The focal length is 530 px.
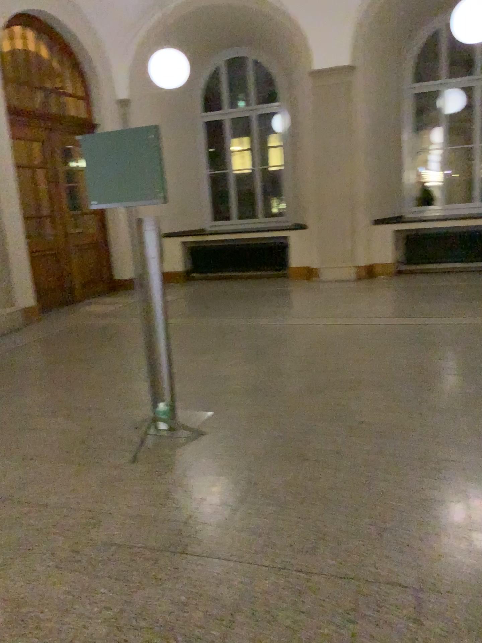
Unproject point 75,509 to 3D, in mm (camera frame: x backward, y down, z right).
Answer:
(-2547, 931, -784)

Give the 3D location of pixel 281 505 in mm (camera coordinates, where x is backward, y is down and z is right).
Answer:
(-2469, 879, 191)

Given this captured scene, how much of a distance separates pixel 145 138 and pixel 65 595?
7.20 ft

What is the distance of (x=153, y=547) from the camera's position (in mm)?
2225

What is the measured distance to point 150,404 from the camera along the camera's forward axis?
3.45 m

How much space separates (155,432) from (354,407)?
1305 millimetres

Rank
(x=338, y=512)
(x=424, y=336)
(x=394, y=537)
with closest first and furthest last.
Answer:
(x=394, y=537) → (x=338, y=512) → (x=424, y=336)

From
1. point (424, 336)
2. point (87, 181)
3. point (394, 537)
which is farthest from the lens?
point (424, 336)

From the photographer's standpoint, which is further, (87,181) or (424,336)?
(424,336)

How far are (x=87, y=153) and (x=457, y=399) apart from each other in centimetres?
278

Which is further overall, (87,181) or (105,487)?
(87,181)

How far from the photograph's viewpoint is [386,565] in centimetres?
202

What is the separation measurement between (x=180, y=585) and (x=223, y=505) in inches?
21.4

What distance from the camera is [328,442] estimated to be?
3062mm

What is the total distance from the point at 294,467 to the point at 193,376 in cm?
178

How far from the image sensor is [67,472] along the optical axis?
2.93 metres

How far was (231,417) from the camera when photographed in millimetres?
3541

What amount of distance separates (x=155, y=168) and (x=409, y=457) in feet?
6.74

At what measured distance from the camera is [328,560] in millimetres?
2068

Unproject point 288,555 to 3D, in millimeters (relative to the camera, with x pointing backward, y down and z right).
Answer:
(-2117, 953, 193)

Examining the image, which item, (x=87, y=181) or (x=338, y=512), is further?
(x=87, y=181)

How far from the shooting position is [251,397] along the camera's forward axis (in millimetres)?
3879

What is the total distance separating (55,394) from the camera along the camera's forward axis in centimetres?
423
